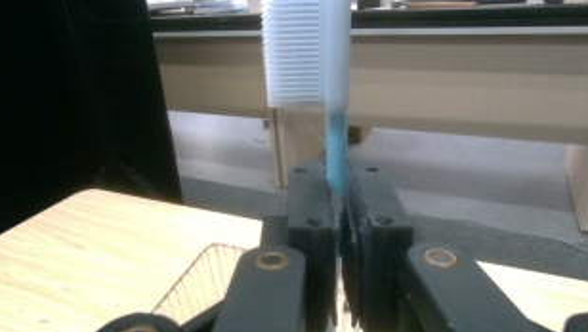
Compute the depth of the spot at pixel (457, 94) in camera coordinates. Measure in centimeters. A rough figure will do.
141 cm.

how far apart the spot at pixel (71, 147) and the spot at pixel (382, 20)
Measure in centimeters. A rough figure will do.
112 cm.

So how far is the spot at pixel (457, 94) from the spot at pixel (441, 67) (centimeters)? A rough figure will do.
11 cm.

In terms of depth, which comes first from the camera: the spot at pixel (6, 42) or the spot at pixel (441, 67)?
The spot at pixel (6, 42).

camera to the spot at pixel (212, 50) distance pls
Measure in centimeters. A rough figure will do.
179 cm.

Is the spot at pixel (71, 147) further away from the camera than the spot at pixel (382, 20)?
Yes.

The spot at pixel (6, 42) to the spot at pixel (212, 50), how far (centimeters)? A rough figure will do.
78 cm.

